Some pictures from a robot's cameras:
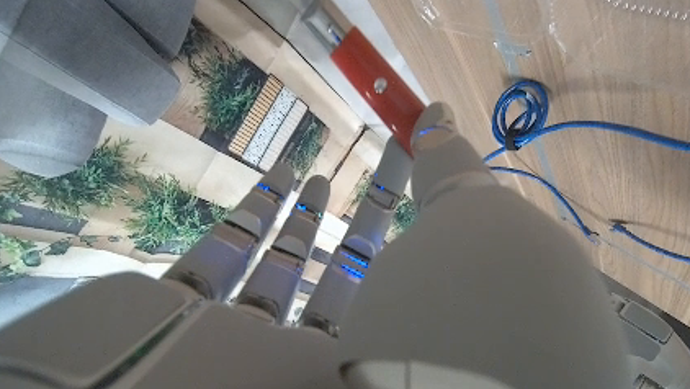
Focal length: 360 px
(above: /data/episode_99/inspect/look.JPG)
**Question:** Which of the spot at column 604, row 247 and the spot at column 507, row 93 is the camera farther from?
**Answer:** The farther one is the spot at column 604, row 247.

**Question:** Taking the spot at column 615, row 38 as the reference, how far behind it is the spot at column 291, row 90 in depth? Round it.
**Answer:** Estimated 31 cm.

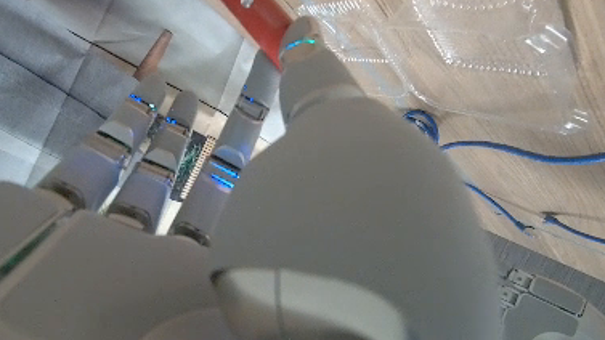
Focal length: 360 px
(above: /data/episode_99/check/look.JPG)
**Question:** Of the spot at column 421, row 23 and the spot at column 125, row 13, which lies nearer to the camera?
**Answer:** The spot at column 421, row 23 is nearer the lens.

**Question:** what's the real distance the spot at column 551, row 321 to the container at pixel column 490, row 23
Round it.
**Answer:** Somewhere around 31 cm.

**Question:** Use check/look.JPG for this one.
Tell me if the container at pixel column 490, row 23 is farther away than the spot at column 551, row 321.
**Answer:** no

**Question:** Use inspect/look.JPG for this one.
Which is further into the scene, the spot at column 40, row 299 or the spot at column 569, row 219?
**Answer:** Probably the spot at column 569, row 219.

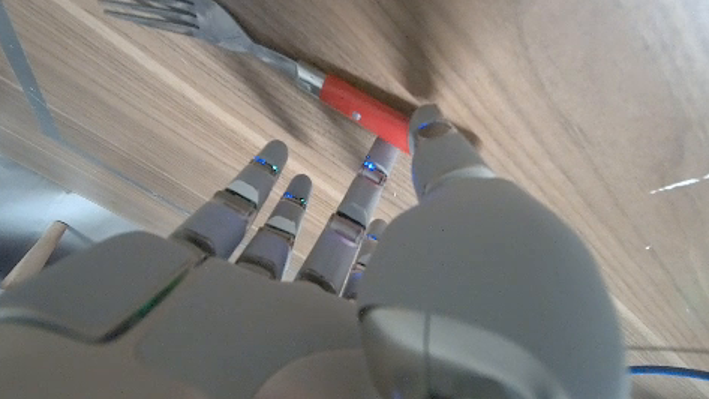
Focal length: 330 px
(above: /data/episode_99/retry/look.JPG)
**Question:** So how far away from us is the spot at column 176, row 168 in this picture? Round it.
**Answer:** Depth: 33 cm.

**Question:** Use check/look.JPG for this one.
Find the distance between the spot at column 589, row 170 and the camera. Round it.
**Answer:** Close to 48 cm.

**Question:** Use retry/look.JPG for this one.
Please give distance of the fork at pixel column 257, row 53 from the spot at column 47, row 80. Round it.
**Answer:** It comes to 23 cm.

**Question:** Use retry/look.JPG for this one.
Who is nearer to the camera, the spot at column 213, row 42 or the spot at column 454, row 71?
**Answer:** The closer one is the spot at column 454, row 71.

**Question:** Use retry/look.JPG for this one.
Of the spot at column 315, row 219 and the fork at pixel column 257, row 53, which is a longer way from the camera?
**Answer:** The spot at column 315, row 219 is the more distant one.

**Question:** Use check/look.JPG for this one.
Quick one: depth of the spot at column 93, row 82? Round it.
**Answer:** About 55 cm from the camera.

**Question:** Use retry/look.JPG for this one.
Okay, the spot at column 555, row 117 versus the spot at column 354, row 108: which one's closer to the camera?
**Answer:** Going with the spot at column 555, row 117.

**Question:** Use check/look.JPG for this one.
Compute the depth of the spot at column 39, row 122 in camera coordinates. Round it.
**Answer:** Looks like 51 cm.

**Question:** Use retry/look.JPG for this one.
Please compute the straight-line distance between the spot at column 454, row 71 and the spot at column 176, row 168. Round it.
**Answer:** They're about 29 cm apart.

